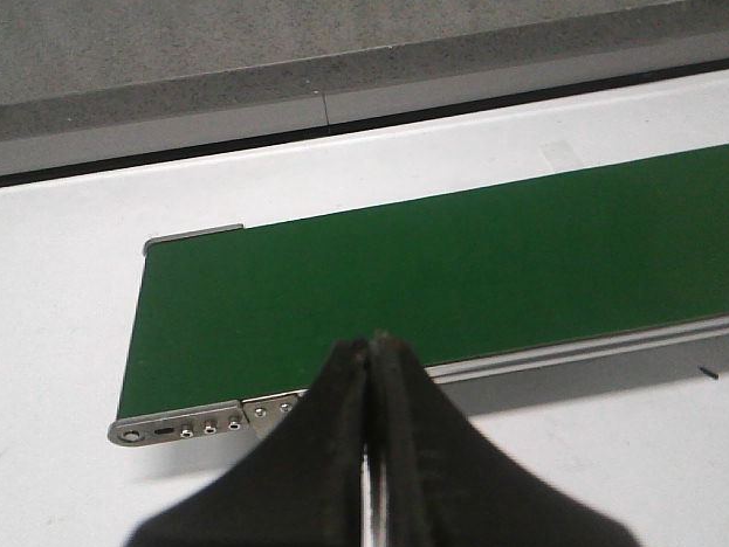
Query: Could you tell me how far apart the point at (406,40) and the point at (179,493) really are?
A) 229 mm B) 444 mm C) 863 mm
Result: B
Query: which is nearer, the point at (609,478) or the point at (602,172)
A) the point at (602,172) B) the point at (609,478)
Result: B
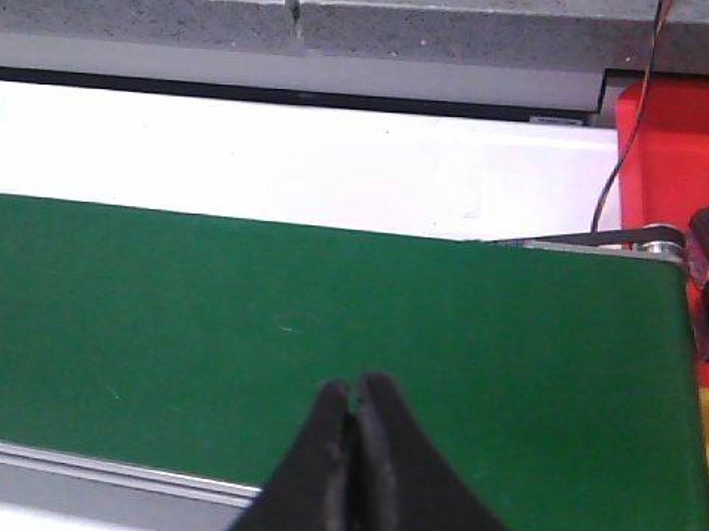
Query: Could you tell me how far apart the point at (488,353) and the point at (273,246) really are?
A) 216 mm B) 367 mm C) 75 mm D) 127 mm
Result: D
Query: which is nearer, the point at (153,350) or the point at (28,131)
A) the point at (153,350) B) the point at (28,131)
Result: A
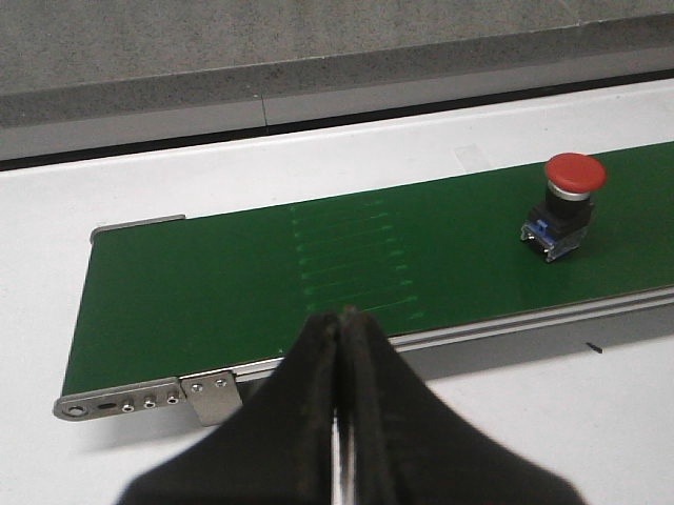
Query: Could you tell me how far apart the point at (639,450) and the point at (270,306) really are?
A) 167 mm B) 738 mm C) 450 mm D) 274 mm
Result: D
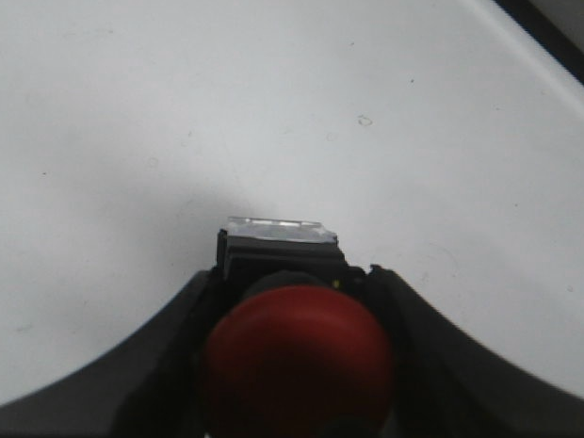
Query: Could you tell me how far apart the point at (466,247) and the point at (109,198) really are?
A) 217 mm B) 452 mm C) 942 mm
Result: A
